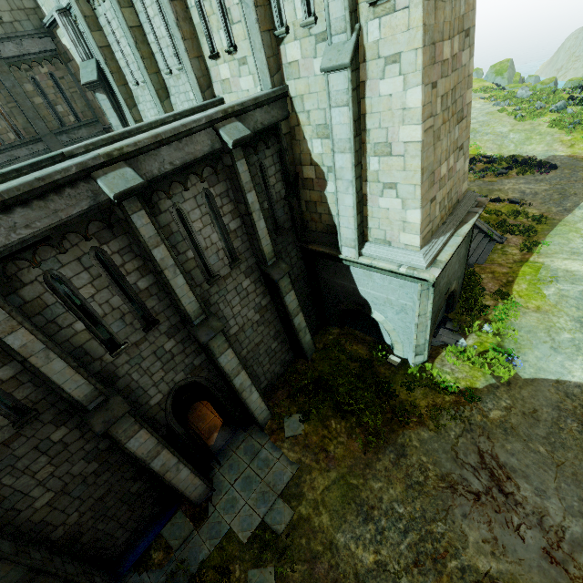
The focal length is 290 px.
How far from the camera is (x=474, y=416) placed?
33.1 ft

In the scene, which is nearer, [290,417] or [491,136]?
[290,417]

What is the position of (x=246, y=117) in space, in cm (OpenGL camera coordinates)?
(-128, 492, -827)

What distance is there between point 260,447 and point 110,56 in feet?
61.0

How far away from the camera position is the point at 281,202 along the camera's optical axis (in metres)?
10.5

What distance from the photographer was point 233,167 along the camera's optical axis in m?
8.66

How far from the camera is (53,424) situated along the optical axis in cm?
700

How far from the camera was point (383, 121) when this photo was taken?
7625 millimetres

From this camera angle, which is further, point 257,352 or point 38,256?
point 257,352

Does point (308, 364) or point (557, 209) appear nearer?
point (308, 364)

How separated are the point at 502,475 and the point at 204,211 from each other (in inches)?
470

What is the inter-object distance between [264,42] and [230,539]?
14795 millimetres

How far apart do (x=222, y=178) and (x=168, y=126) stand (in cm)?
190

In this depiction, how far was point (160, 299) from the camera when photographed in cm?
814

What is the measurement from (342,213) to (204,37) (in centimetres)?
759

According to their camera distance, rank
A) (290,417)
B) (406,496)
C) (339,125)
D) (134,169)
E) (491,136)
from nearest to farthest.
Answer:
(134,169) → (339,125) → (406,496) → (290,417) → (491,136)

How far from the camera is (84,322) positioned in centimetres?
686

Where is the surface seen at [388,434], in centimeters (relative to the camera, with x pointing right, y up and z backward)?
(341, -504, -1025)

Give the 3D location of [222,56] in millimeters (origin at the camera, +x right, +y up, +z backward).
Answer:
(-2315, 7927, -9812)

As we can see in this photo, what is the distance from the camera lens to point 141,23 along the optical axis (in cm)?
1130

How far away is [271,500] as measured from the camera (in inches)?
382

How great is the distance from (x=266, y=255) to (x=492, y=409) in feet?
31.3

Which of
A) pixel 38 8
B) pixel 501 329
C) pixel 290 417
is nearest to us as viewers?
pixel 290 417
